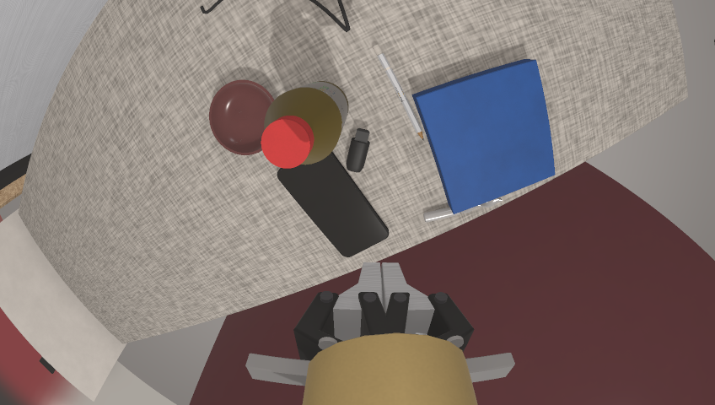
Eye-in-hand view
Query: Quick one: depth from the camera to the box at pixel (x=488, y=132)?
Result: That's 26.7 cm.
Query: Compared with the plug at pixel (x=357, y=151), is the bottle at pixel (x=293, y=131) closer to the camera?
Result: yep
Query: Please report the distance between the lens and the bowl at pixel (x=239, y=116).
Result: It's about 28.9 cm away.
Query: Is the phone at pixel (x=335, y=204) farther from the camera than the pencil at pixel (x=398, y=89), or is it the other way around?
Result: The phone is the more distant one.
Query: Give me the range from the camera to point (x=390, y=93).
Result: Its depth is about 27.9 cm.
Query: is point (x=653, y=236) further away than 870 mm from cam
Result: nope
